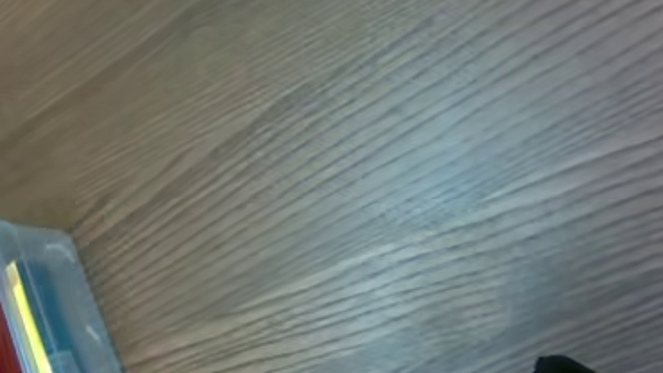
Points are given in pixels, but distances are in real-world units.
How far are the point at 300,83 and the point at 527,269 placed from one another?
186mm

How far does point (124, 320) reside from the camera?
0.419 meters

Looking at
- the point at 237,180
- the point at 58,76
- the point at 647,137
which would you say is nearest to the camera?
the point at 647,137

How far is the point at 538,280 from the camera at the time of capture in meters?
0.355

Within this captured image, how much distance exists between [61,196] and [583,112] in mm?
374

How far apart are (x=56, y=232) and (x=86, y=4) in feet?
0.627

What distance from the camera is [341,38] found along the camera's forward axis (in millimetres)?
400

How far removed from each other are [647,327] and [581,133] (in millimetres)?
110

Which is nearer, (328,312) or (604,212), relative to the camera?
(604,212)

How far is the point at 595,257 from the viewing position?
350 mm

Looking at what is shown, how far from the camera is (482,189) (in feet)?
1.206

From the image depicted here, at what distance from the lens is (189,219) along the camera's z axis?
0.414 m

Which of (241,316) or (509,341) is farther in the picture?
(241,316)

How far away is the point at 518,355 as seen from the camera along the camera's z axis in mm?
354

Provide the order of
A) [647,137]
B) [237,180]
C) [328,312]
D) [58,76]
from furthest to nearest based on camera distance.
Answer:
[58,76], [237,180], [328,312], [647,137]

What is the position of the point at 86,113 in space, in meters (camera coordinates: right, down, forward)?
(-0.198, -0.059, 0.447)

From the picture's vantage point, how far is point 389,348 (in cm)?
37.1

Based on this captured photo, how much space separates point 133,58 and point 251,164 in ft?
0.446

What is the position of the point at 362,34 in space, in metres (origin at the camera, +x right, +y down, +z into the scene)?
(0.020, -0.102, 0.396)

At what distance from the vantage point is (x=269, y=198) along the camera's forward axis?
401mm

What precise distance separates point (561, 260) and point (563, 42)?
128 millimetres

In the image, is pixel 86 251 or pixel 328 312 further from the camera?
pixel 86 251

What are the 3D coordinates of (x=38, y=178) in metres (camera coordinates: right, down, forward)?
(-0.243, -0.006, 0.452)
